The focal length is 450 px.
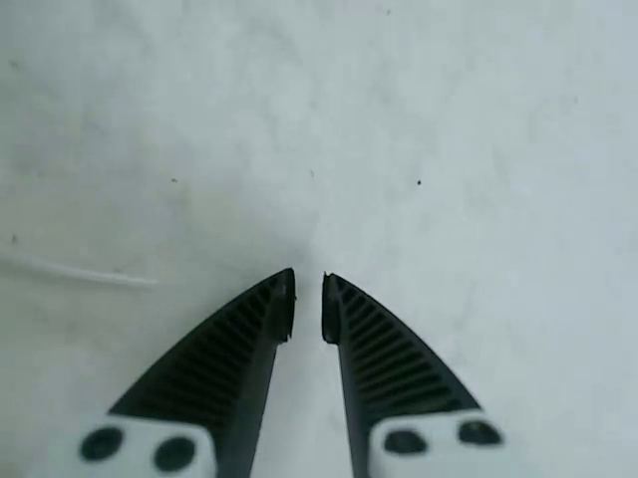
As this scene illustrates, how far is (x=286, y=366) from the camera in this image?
13.3 cm

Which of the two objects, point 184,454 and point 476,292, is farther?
point 476,292

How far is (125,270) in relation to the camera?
0.124 meters

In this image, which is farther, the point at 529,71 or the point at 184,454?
the point at 529,71

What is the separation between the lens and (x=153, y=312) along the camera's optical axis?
0.126m

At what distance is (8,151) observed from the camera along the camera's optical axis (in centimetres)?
11.7

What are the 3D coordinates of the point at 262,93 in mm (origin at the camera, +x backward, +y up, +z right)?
(-123, 40, -18)

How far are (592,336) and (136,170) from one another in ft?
0.487

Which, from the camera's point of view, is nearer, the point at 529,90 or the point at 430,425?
the point at 430,425

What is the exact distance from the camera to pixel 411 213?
0.133m

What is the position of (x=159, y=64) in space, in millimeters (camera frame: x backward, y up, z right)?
(-119, 46, -45)

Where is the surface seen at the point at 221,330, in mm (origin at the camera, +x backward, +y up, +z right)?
(-106, -21, -25)

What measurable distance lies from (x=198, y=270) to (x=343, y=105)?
6.2 cm

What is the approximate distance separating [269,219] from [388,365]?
0.054 m

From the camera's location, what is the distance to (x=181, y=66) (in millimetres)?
120

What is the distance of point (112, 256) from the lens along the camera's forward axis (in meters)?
0.123

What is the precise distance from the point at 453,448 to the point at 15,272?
0.117 metres

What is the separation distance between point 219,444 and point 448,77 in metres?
0.110

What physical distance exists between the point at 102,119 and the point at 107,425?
0.259 ft

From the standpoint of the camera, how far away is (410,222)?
133mm

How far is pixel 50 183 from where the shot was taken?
119 millimetres
